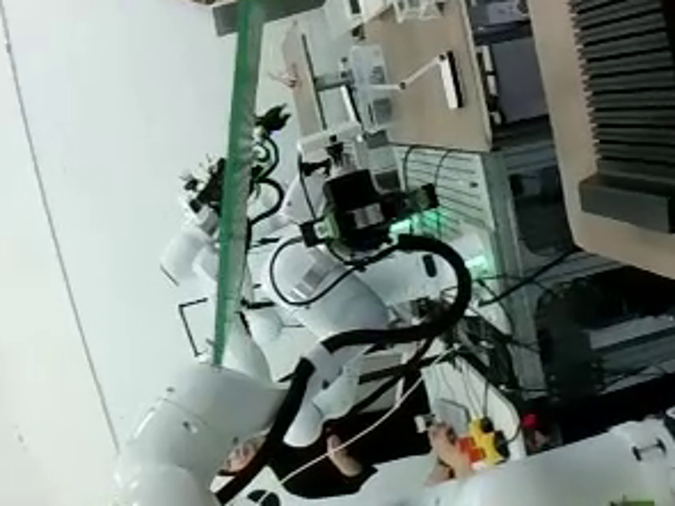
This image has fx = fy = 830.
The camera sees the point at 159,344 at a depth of 17.2 feet.
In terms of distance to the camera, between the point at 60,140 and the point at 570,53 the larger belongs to the point at 60,140.
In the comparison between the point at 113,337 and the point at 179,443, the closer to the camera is the point at 179,443.
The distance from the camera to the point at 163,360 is 17.4 feet.
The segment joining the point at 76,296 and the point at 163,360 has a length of 2.3 feet.
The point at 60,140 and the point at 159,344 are 4.8 feet apart.
